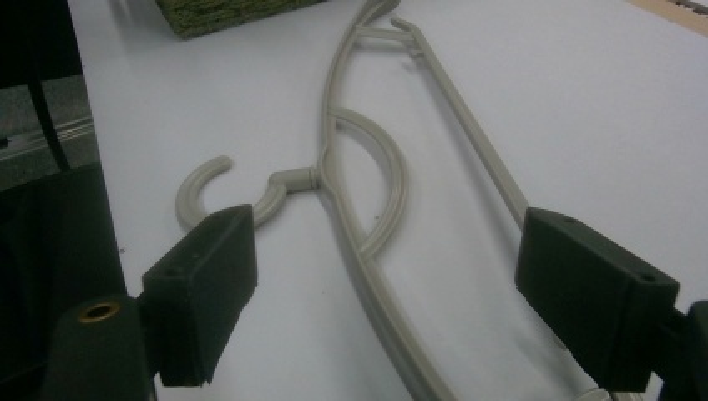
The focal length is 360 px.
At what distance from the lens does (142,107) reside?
26.6 cm

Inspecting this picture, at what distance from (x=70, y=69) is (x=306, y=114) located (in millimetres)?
1171

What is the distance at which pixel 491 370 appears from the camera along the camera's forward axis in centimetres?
16.1

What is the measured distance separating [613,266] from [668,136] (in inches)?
10.00

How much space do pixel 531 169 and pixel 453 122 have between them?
0.062 metres

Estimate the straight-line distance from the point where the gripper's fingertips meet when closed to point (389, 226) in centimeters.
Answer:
9.4

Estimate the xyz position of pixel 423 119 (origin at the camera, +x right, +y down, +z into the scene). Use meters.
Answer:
(0.050, -0.058, 0.261)

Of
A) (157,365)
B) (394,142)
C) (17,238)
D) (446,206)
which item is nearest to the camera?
(157,365)

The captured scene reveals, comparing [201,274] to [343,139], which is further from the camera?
[343,139]

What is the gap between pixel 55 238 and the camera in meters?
0.273

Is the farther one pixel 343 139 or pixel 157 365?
pixel 343 139

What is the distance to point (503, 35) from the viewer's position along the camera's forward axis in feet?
1.079

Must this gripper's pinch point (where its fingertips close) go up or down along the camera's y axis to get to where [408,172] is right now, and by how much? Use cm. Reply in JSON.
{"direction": "up", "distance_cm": 2.4}

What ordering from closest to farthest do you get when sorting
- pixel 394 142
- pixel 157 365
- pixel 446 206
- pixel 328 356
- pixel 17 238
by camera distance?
pixel 157 365
pixel 328 356
pixel 446 206
pixel 394 142
pixel 17 238

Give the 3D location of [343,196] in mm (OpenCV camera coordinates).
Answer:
(-6, -2, 217)

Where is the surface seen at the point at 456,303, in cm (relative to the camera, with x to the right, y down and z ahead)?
(5.1, 5.1, 18.0)

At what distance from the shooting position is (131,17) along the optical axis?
340 millimetres

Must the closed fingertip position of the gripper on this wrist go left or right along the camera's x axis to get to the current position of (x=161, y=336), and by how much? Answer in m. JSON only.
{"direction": "left", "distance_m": 0.045}

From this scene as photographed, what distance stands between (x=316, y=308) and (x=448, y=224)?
0.087 meters

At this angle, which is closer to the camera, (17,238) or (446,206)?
(446,206)

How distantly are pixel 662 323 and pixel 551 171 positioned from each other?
18.3 cm

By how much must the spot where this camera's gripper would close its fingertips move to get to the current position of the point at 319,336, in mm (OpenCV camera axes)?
(-25, 57, 58)

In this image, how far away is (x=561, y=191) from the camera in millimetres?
222

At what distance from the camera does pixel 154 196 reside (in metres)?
0.218

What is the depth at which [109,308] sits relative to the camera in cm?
6.3

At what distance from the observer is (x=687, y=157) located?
238mm

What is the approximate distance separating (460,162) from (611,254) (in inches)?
6.61
